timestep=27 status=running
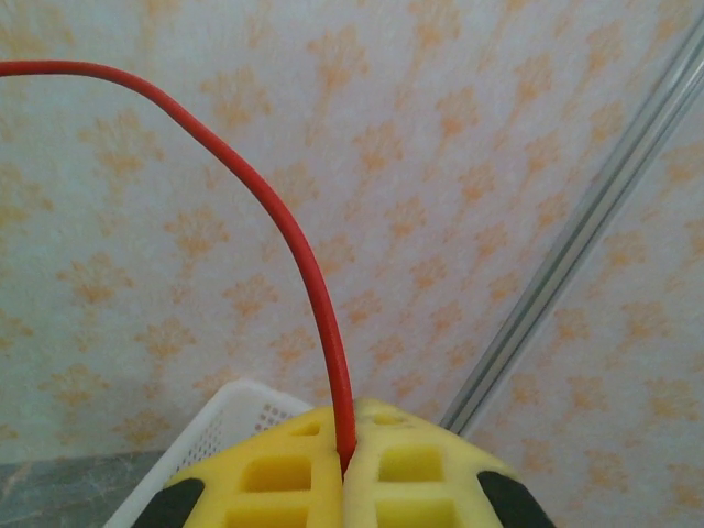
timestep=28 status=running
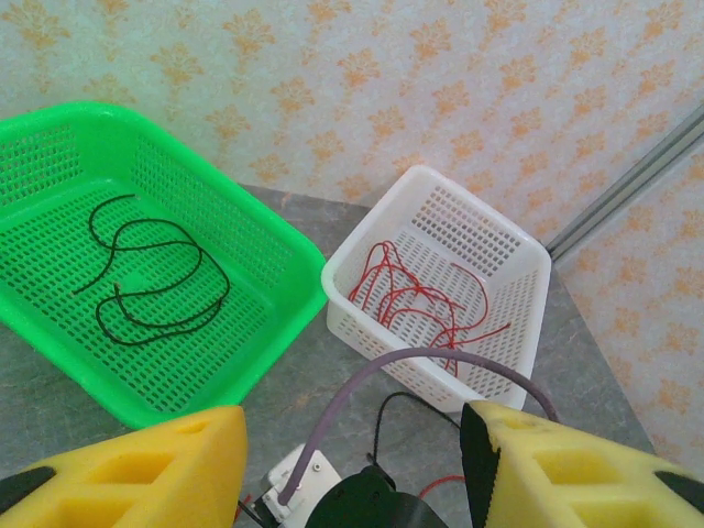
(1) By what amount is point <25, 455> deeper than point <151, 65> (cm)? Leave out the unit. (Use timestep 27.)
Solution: 12.3
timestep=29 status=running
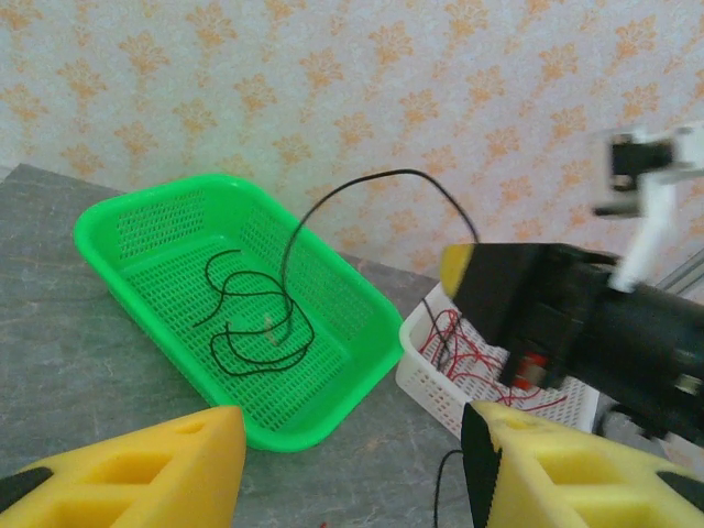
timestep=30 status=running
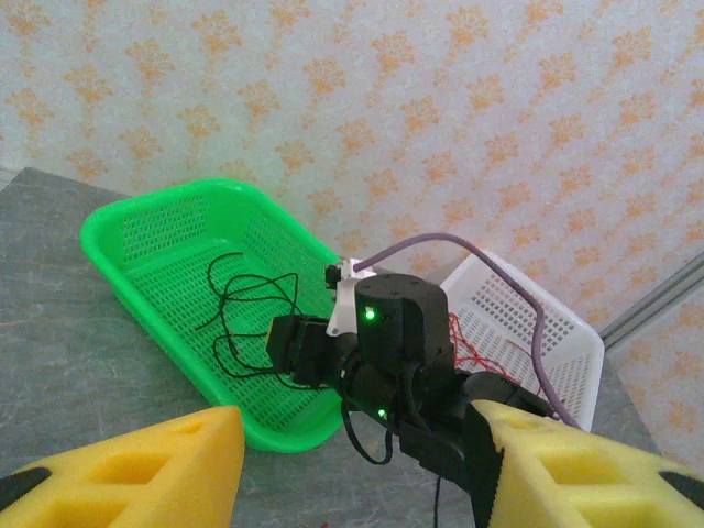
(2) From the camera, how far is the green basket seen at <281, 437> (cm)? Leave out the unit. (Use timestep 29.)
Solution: 39.6
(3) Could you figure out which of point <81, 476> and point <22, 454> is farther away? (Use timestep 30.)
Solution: point <22, 454>
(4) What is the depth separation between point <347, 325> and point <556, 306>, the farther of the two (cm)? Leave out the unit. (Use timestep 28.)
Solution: 27.7
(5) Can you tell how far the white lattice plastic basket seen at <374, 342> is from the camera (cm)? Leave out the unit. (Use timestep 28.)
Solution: 49.8
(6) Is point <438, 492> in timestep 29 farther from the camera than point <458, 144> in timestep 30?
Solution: No
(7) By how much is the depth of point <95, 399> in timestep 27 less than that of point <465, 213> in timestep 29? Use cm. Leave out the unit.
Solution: 29.2
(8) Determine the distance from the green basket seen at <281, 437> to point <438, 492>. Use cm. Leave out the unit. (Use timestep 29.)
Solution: 24.5
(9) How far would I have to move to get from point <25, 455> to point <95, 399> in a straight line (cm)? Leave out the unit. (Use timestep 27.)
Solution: 8.9
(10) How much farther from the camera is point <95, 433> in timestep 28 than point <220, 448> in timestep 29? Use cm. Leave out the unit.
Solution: 30.8
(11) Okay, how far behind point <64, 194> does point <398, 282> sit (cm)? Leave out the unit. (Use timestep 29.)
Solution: 15.7
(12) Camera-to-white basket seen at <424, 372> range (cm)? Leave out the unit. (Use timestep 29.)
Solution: 53.9
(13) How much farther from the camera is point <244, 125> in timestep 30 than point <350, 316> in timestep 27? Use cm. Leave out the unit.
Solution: 8.5
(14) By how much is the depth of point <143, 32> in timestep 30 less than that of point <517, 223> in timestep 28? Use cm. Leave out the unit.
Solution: 33.3
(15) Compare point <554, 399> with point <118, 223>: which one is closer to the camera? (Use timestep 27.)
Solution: point <118, 223>
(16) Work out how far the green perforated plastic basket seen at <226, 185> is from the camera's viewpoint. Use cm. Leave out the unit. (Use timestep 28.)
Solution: 50.7
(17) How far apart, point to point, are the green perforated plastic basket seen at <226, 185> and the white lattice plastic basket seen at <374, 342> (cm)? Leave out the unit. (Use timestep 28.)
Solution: 25.2
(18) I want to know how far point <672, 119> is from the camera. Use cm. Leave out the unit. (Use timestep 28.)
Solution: 70.1
